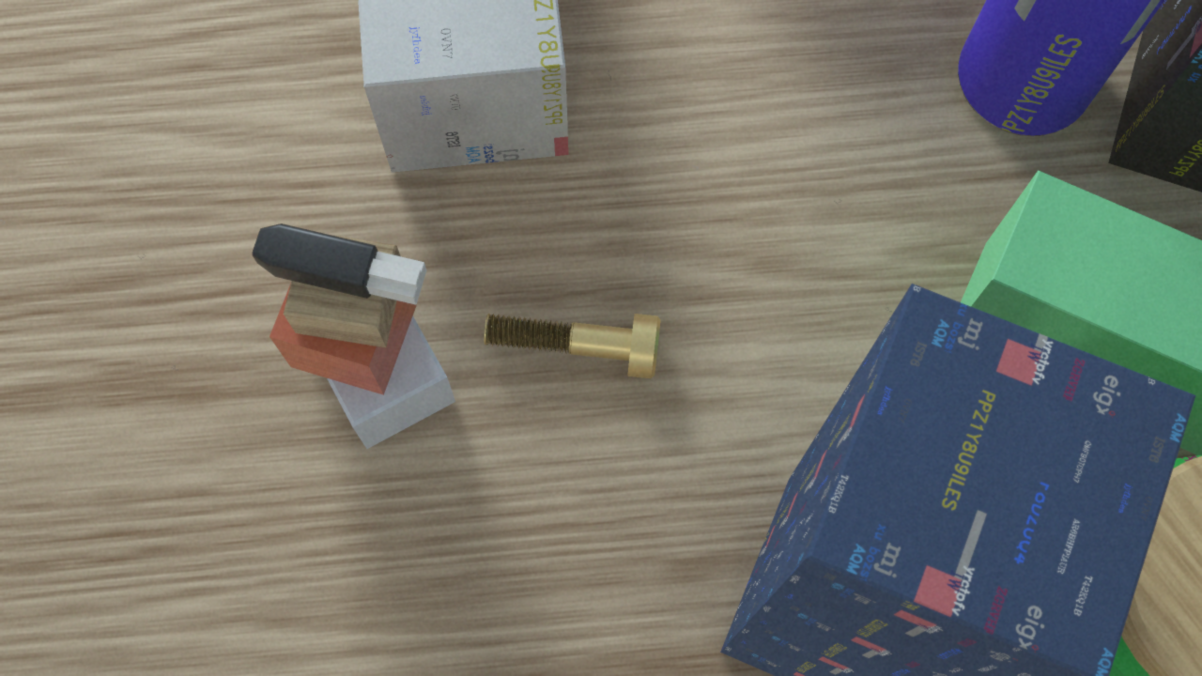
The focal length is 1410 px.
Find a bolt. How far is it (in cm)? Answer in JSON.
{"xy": [582, 339], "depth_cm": 50.3}
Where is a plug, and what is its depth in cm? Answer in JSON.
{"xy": [337, 264], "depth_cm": 42.0}
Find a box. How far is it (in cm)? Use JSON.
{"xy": [964, 509], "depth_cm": 29.4}
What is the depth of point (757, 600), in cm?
39.7
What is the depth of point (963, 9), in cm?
56.4
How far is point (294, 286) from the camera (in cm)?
43.3
